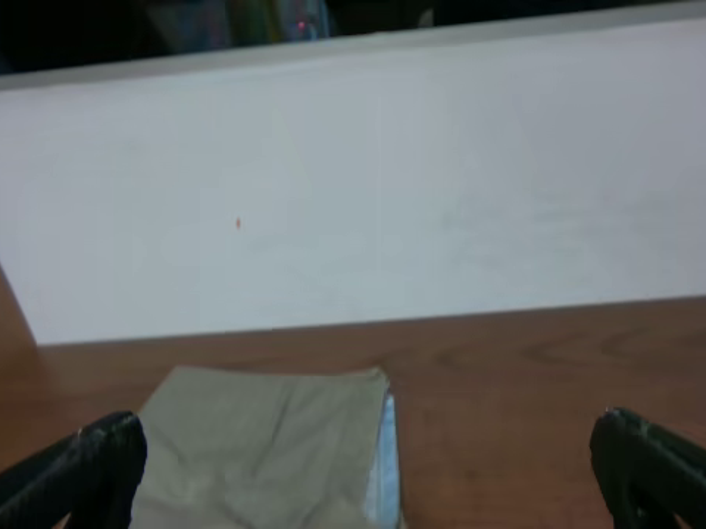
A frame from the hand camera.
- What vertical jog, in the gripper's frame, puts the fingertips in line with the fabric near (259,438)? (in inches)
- 11.4 in down
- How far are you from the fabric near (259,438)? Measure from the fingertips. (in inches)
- roughly 16.3 in
